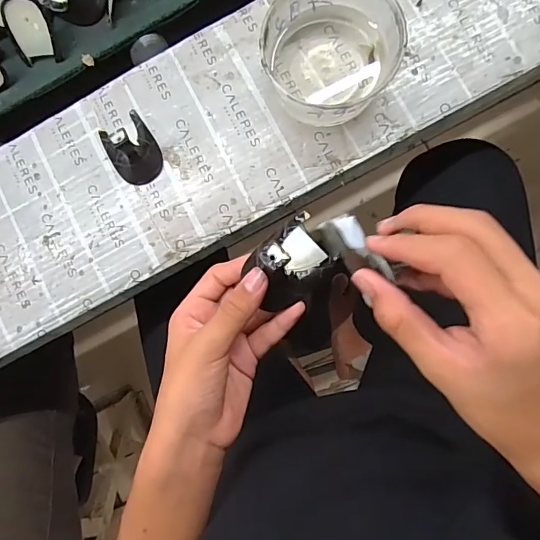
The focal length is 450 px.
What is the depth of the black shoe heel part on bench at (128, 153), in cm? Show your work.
Opposite edges: (118, 129), (152, 181)
Actual size ≈ 5.8 cm
Size in pixels = √((152 − 118)² + (181 − 129)²) = 62 px
Depth = focal length × actual size / size in pixels = 450 × 5.8 / 62 = 42.1 cm
